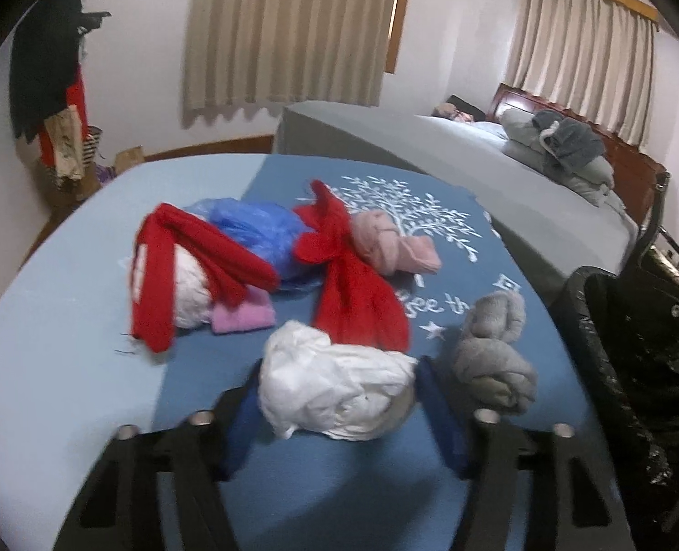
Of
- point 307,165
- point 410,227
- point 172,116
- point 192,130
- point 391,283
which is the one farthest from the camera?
point 192,130

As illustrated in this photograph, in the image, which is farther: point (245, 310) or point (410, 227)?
point (410, 227)

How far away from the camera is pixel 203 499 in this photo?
0.127ft

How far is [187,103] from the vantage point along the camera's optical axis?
140.9 cm

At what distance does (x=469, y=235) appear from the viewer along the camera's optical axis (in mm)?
296

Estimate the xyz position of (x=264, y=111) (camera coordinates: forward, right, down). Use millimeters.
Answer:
(1763, -557, -1225)

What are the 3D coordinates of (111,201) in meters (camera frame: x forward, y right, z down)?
(0.277, -0.309, -0.105)

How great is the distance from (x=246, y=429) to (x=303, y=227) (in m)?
0.145

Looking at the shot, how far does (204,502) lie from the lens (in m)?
0.038

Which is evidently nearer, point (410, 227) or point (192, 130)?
point (410, 227)

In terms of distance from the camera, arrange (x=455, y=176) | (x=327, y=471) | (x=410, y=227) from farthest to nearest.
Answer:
(x=455, y=176) > (x=410, y=227) > (x=327, y=471)

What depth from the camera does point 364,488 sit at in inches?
3.89

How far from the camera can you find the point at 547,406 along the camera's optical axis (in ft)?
0.443

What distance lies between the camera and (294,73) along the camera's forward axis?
64.03 inches

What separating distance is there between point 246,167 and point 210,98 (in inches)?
66.78

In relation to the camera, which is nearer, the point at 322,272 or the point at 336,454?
the point at 336,454

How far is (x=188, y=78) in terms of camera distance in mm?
1286

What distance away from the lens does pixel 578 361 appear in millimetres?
161

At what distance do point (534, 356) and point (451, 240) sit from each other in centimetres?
15.2

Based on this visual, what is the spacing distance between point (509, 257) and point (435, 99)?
9.437 ft

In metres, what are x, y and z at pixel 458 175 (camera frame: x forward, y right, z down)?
(0.674, 0.318, -0.274)

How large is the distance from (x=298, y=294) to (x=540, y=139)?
1583 millimetres

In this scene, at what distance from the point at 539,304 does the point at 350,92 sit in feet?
7.389
